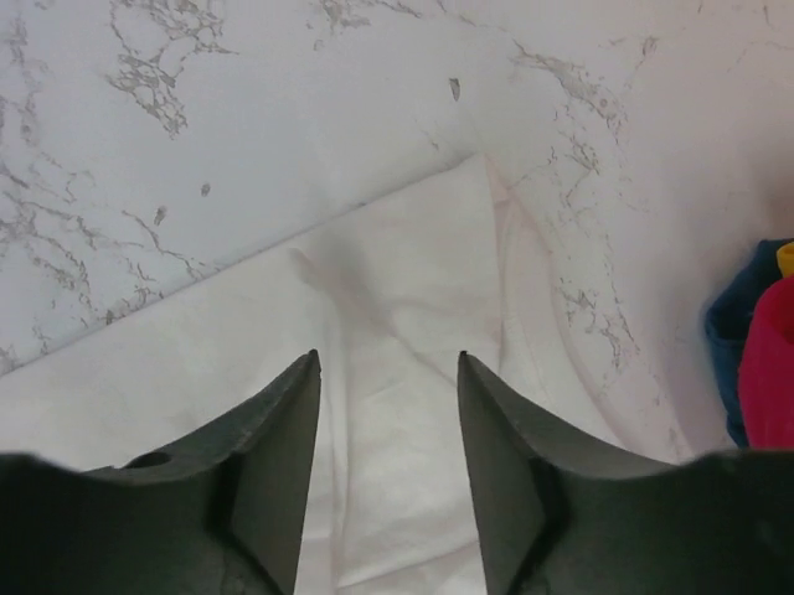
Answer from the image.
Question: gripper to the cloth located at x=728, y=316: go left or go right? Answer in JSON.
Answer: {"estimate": "right"}

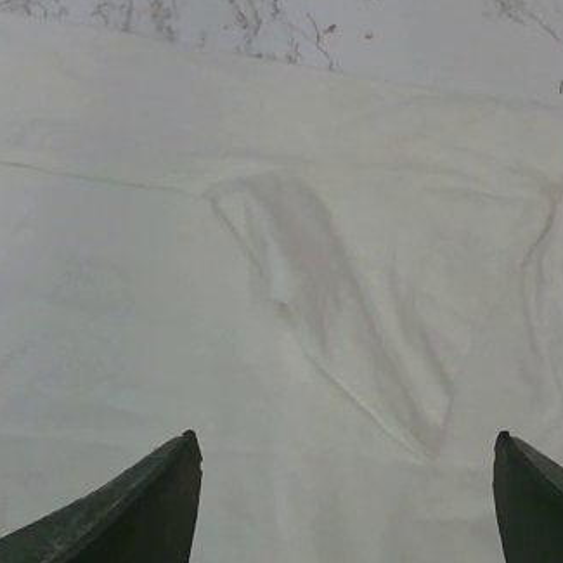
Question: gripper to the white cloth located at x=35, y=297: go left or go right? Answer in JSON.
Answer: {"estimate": "left"}

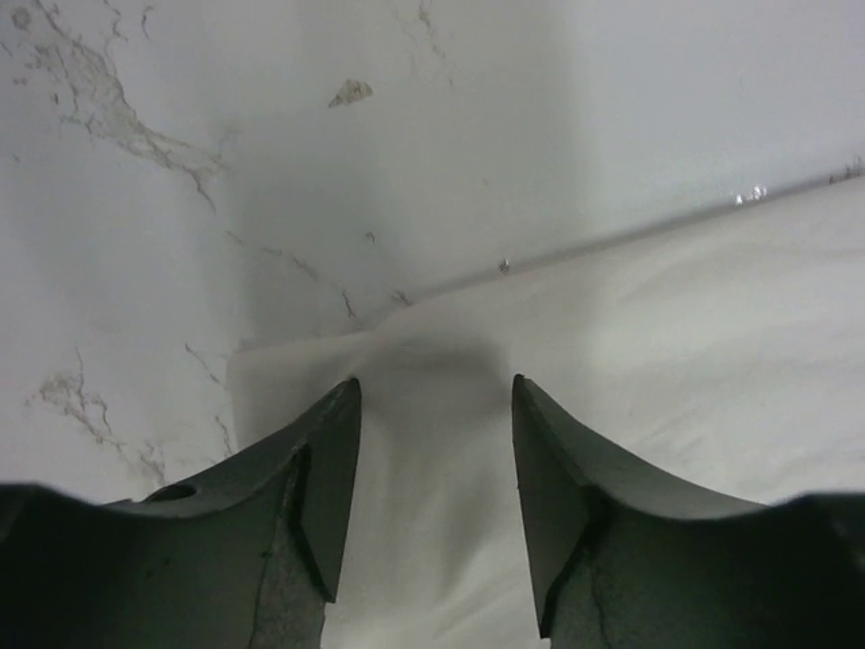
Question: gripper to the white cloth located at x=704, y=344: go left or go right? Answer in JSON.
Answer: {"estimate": "right"}

